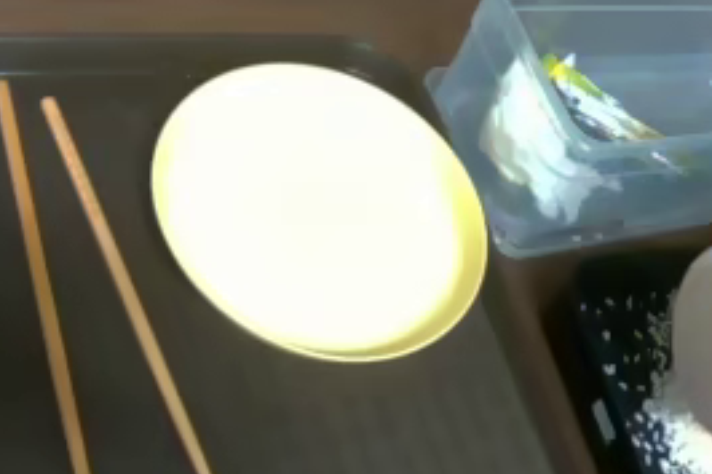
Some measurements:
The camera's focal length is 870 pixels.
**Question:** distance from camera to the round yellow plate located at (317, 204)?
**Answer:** 47.9 centimetres

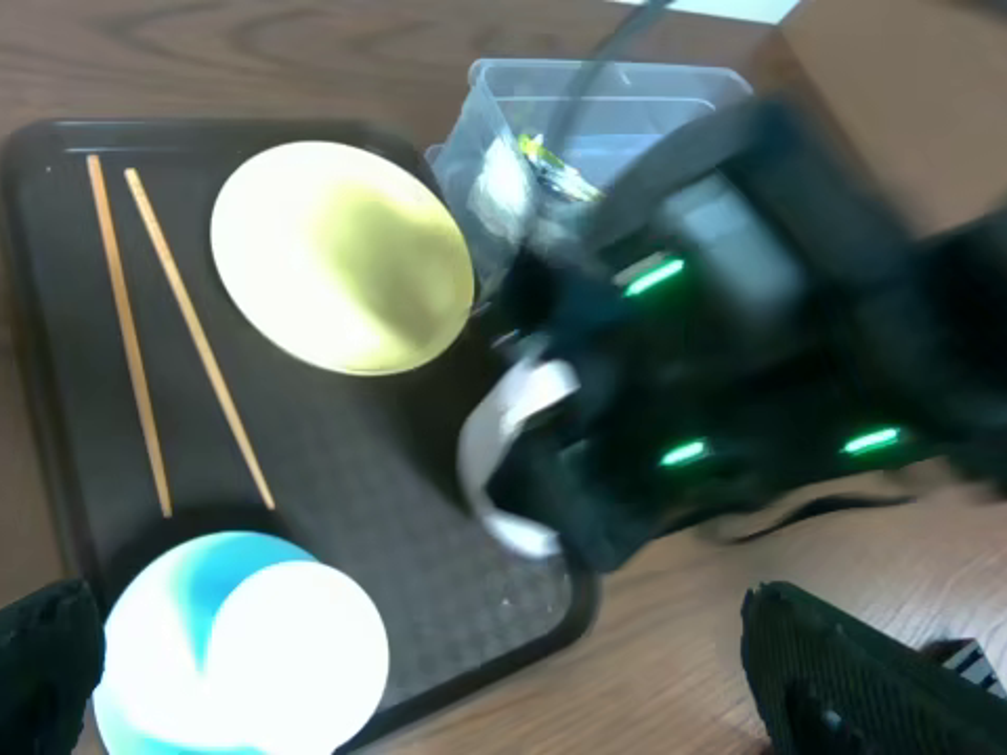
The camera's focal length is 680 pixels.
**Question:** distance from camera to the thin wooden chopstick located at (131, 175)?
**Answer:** 44.1 centimetres

